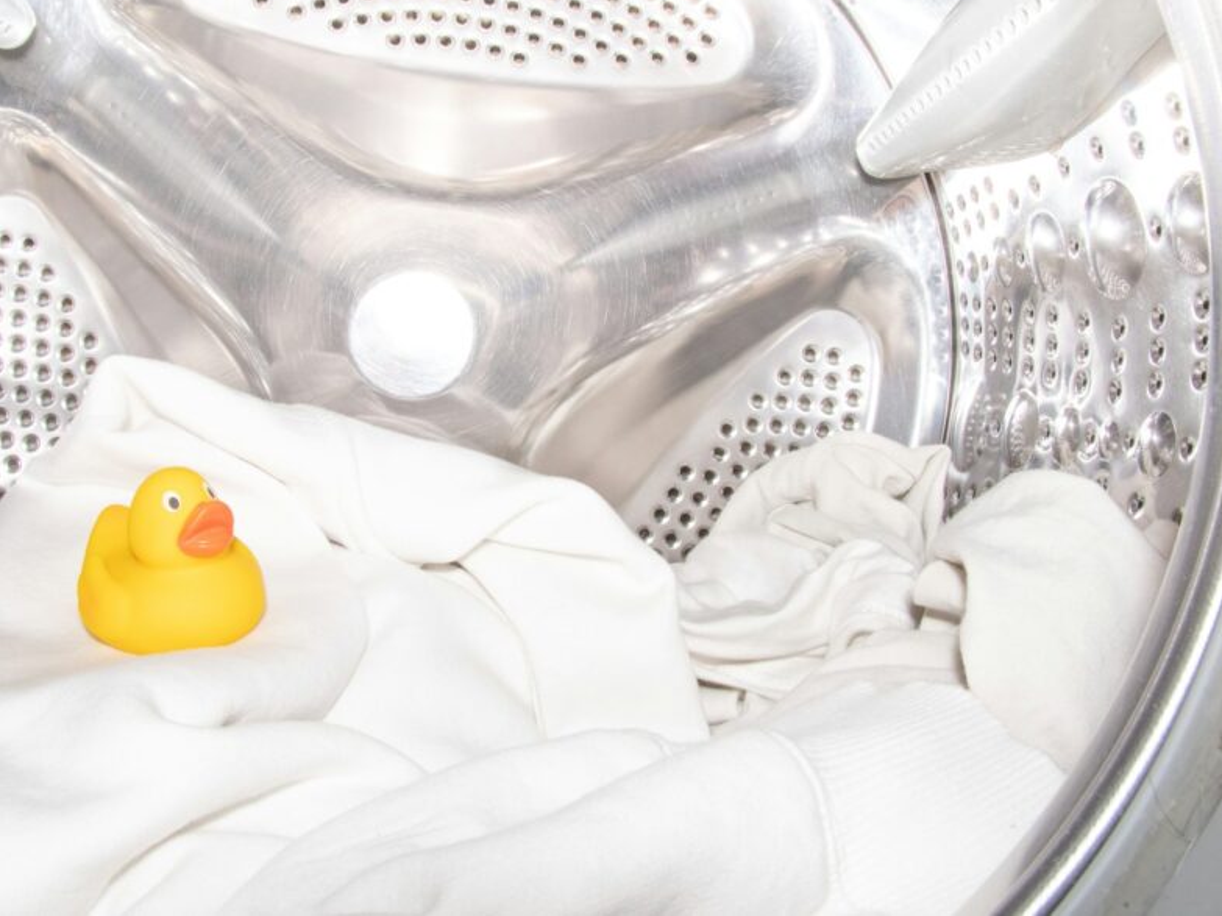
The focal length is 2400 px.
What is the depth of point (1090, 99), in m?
1.04
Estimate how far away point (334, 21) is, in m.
1.21
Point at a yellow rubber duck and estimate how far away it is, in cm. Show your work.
Pixel: (169, 571)
Opposite edges: (81, 570), (261, 571)
Span in the image = √((261 - 81)² + (571 - 570)²) = 180 px
True span ≈ 7.5 cm
Depth = focal length · true span / span in the image = 2400 · 7.5 / 180 = 100.0 cm
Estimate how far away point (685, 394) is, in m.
1.24
